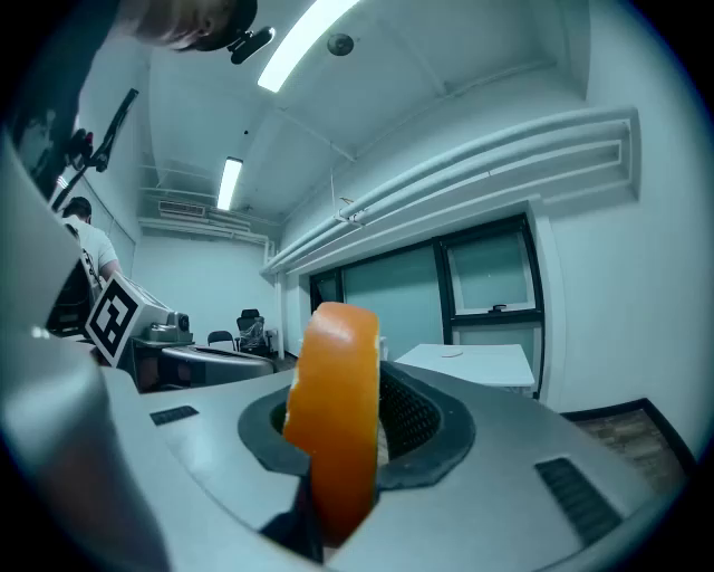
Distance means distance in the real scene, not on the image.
- the spot at pixel <459, 189>–the spot at pixel <430, 280> distance: 0.99 m.
- the spot at pixel <355, 171>–the spot at pixel <383, 139> distance: 0.56 m.
- the spot at pixel <220, 220>–the spot at pixel <238, 260> distance: 0.95 m.
